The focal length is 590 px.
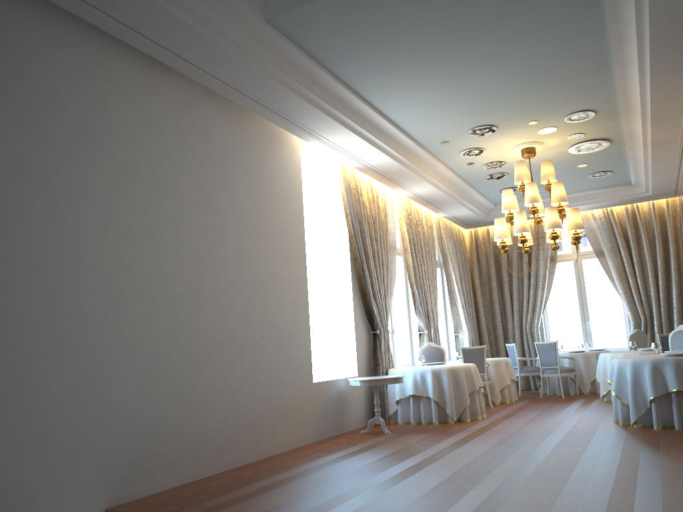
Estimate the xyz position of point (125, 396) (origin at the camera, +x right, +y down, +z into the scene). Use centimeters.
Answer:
(-188, 122, 514)

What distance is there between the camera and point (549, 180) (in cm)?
976

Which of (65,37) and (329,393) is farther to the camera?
(329,393)

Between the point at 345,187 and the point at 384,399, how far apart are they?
11.2ft

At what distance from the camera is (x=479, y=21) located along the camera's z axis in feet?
19.5

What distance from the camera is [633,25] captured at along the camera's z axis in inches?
236

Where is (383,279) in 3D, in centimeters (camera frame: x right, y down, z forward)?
(71, 40, 1011)

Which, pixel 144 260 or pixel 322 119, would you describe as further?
pixel 322 119

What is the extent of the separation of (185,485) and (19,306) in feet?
7.66

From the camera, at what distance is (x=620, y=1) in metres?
5.64

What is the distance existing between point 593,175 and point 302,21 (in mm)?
8094

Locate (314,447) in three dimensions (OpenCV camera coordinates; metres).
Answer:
(-0.33, 2.38, 7.33)

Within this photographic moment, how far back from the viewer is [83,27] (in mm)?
5268

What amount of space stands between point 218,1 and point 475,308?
37.3 feet

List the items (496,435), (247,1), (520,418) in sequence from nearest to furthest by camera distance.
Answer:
(247,1), (496,435), (520,418)

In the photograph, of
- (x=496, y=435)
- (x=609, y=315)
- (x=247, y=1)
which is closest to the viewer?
(x=247, y=1)

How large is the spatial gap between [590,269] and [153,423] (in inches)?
706

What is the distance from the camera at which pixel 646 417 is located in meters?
7.35

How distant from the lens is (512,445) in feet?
21.7

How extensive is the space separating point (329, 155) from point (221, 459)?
4982 mm

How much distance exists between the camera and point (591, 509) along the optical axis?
3.94m

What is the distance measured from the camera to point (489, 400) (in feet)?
34.6

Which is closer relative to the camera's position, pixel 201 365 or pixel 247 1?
pixel 247 1
